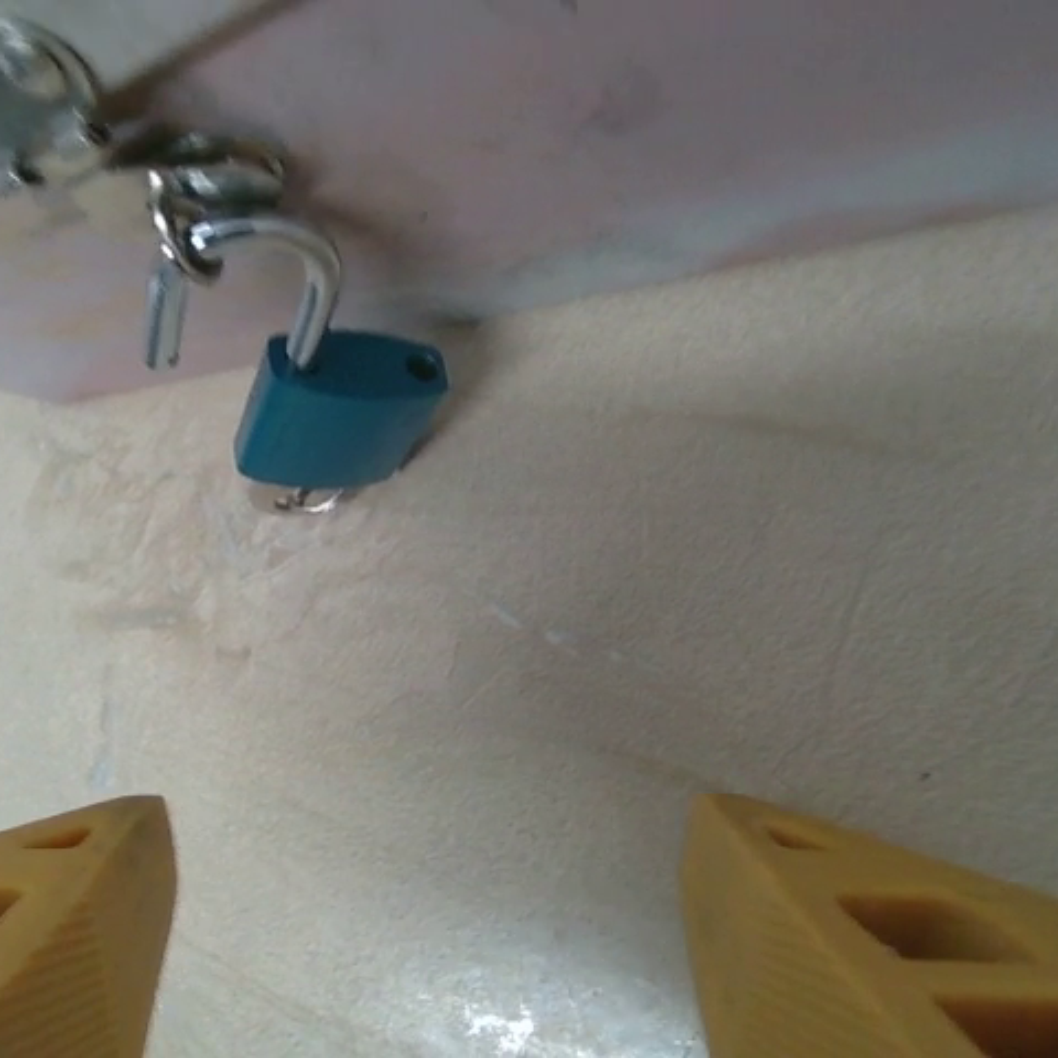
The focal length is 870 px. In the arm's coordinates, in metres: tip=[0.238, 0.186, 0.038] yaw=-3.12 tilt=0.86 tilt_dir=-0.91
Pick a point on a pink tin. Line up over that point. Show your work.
Pink tin: at (605, 135)
Going straight down, the gripper lands at: (548, 808)
Error right in the image ≈ 0.026 m
Error up in the image ≈ 0.068 m
Image right, in the arm's axes = (cos(yaw), sin(yaw)) = (cos(-3.12), sin(-3.12)) = (-1.000, -0.022)
Image up, in the arm's axes = (-sin(yaw), cos(yaw)) = (0.022, -1.000)
Move = error right * image right + error up * image up = 0.026 * (-1.000, -0.022) + 0.068 * (0.022, -1.000) = (-0.025, -0.069) m
New position = tip + move = (0.238, 0.186) + (-0.025, -0.069) = (0.213, 0.117) m
Distance to move = sqrt((-0.025)^2 + (-0.069)^2) = 0.073 m
Lined up before moving (within 0.02 m)? 0.073 >= 0.02, so no
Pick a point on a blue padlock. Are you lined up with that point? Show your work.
Blue padlock: at (340, 417)
Going straight down, the gripper lands at: (548, 808)
Error right in the image ≈ -0.017 m
Error up in the image ≈ 0.051 m
Image right, in the arm's axes = (cos(yaw), sin(yaw)) = (cos(-3.12), sin(-3.12)) = (-1.000, -0.022)
Image up, in the arm's axes = (-sin(yaw), cos(yaw)) = (0.022, -1.000)
Move = error right * image right + error up * image up = -0.017 * (-1.000, -0.022) + 0.051 * (0.022, -1.000) = (0.018, -0.051) m
New position = tip + move = (0.238, 0.186) + (0.018, -0.051) = (0.256, 0.135) m
Distance to move = sqrt(0.018^2 + (-0.051)^2) = 0.054 m
Lined up (within 0.02 m)? 0.054 >= 0.02, so no
